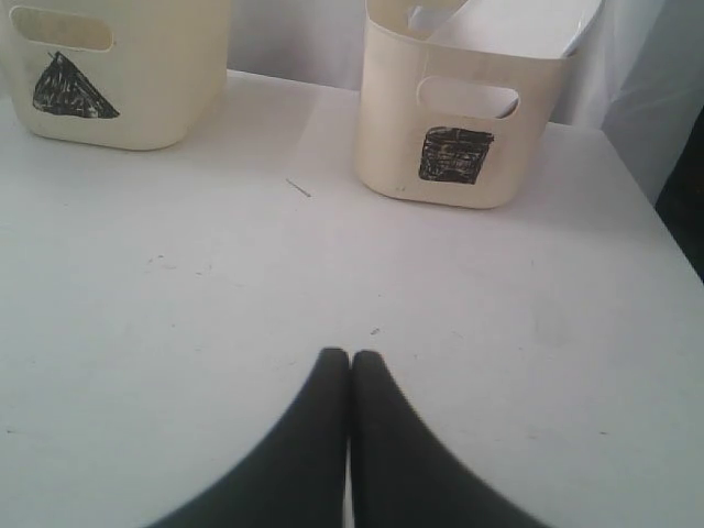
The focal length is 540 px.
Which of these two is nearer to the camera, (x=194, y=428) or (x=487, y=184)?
(x=194, y=428)

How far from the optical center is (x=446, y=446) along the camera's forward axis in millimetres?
300

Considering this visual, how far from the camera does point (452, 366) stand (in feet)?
1.145

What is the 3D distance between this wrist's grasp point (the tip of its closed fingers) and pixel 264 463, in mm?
47

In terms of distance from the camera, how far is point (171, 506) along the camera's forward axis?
0.257 m

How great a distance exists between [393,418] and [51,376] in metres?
0.288

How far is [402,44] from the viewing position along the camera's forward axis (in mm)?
413

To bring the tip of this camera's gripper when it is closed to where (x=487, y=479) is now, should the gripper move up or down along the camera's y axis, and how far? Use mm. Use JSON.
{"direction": "down", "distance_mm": 94}

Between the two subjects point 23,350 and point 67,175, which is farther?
point 67,175

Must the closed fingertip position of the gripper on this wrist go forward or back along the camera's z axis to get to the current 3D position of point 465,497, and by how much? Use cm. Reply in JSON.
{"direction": "back", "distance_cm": 5.8}

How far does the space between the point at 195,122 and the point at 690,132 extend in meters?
0.680

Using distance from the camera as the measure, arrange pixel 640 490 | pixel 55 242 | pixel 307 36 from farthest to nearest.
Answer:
pixel 307 36 > pixel 55 242 > pixel 640 490

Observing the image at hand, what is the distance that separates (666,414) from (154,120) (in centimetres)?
47.1

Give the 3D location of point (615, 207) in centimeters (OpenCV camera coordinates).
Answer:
(27.4, -3.5, 56.5)

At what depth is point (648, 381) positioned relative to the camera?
0.363 m

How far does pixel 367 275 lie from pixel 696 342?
9.72 inches

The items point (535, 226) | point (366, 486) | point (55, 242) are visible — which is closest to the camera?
point (366, 486)

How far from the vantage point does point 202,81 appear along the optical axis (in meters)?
0.582

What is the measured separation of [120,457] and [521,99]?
1.196ft

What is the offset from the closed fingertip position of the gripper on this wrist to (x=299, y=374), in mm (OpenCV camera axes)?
(-30, 49, 210)

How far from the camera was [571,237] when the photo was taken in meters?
0.505

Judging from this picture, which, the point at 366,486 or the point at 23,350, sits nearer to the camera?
the point at 366,486

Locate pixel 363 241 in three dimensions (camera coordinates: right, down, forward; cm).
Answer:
(1.1, 0.0, 45.5)

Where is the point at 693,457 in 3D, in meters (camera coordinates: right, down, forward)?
(0.200, 0.126, 0.318)

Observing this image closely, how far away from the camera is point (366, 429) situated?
83mm

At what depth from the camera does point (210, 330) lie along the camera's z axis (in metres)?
0.351

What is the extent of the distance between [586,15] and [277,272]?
12.76 inches
